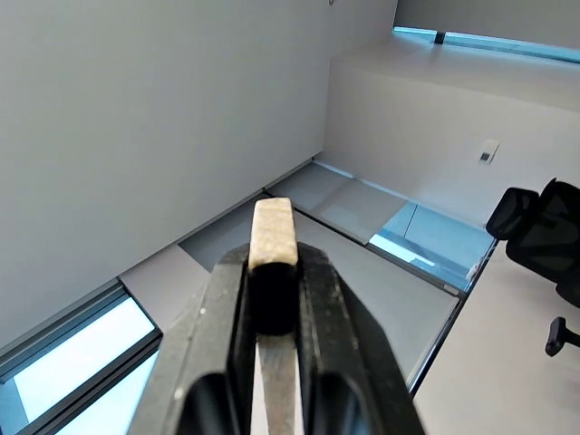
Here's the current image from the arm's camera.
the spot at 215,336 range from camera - 0.058 meters
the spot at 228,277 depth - 0.071 meters
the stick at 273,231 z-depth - 0.082 meters
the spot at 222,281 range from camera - 0.070 meters
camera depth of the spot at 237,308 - 0.064 meters
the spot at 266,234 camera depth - 0.081 meters
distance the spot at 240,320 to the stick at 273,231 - 0.029 meters
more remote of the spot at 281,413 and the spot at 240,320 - The spot at 281,413
